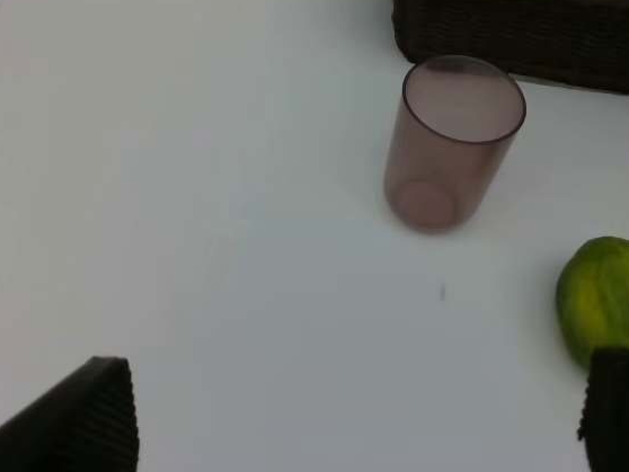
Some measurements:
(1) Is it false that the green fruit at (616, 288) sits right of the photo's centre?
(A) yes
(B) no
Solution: (B) no
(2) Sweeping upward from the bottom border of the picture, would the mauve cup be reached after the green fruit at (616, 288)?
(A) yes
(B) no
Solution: (A) yes
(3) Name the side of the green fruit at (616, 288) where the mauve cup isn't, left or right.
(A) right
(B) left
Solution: (A) right
